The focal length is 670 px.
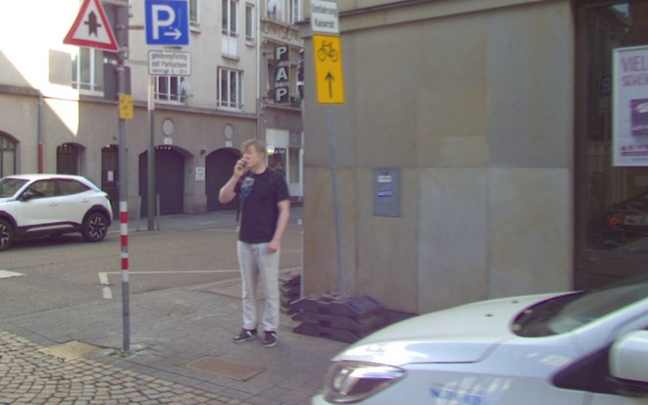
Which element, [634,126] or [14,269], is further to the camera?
[14,269]

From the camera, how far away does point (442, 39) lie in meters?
5.98

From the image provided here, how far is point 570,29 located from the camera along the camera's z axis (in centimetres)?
543

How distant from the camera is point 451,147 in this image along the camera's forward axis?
6.01m

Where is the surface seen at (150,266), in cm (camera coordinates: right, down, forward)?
(-292, 107, 1103)

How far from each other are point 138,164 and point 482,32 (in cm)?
1633

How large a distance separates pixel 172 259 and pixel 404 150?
7186 millimetres

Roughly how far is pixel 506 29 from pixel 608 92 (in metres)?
0.88

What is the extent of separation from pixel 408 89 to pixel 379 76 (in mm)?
299

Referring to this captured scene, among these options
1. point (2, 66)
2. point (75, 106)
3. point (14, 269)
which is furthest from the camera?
point (75, 106)

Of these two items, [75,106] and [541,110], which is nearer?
[541,110]

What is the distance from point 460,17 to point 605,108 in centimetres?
132

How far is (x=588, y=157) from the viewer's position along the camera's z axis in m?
5.63

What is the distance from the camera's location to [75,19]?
501 centimetres

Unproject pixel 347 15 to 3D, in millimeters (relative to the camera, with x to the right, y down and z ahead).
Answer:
(210, -1726, 6408)

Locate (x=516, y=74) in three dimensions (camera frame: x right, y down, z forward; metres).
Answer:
(1.51, -1.01, 5.70)

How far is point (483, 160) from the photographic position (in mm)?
5866

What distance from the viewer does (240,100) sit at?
25.5m

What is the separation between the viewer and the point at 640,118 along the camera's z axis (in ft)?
17.8

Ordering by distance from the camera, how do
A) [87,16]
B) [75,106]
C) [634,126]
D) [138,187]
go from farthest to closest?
[138,187], [75,106], [634,126], [87,16]

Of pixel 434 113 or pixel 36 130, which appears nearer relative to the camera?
pixel 434 113

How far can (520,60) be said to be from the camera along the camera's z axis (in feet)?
18.6

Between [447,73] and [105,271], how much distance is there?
666cm
